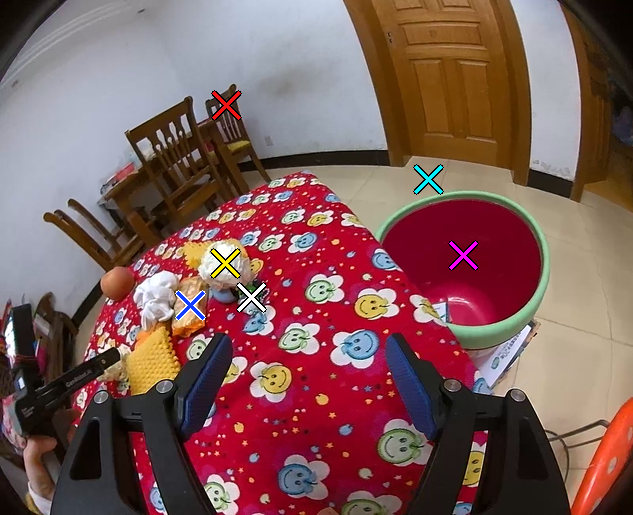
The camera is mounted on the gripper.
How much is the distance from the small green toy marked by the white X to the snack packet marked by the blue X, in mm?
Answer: roughly 82 millimeters
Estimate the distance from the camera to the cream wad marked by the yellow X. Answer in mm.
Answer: Maybe 223 millimeters.
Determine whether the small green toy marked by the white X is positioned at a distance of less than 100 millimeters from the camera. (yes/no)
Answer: No
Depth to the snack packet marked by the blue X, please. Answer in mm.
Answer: The snack packet marked by the blue X sits about 260 millimeters away.
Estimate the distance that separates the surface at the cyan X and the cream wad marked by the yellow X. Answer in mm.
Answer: Estimated: 1481 millimeters.
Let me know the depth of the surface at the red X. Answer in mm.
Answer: The surface at the red X sits about 1494 millimeters away.
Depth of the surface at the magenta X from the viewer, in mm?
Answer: The camera is 383 millimeters from the surface at the magenta X.
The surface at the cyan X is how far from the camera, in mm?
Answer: Roughly 1326 millimeters from the viewpoint.
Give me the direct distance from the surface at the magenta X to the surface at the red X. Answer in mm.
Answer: Around 1909 millimeters.
